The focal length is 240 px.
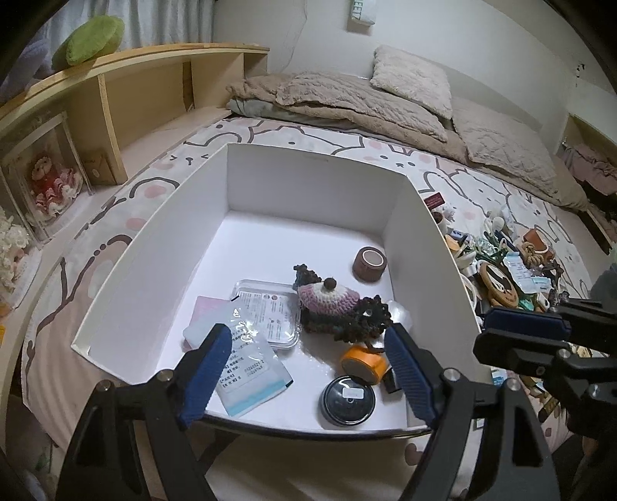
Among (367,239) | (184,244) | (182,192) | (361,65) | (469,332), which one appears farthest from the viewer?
(361,65)

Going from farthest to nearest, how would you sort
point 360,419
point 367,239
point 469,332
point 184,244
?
point 367,239 > point 184,244 > point 360,419 > point 469,332

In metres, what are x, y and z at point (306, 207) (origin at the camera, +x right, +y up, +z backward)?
(0.000, 0.087, -0.351)

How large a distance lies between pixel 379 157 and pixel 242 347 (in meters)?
0.626

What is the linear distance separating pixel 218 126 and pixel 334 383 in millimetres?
763

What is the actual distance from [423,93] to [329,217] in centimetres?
86.7

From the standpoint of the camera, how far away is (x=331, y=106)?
69.8 cm

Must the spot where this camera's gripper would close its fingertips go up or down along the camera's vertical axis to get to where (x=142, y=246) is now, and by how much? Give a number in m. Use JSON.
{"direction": "up", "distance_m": 0.049}

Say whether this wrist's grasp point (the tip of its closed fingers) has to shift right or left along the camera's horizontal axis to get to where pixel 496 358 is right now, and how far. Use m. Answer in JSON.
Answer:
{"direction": "right", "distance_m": 0.092}

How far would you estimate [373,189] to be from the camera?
0.320m

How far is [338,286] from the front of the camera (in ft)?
0.714

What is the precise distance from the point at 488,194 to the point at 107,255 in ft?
3.147

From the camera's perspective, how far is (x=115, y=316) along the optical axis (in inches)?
4.81

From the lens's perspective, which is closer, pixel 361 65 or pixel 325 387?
pixel 325 387

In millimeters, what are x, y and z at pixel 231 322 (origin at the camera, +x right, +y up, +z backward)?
(-69, -54, -209)

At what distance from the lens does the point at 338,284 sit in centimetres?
22.1

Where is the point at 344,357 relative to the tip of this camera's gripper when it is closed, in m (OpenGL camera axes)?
(0.035, -0.049, -0.069)

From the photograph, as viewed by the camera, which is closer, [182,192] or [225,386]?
[225,386]

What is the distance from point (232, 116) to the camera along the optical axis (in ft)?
2.439

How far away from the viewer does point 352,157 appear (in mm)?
593

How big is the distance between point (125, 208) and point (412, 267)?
0.462 meters

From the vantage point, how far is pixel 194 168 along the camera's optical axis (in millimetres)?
452

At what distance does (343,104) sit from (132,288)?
842mm

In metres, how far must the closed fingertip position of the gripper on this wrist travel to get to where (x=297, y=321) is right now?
0.106

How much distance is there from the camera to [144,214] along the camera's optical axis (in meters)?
0.326

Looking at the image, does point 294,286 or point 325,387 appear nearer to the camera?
point 325,387

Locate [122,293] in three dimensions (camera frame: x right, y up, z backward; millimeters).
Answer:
(-130, -21, -130)
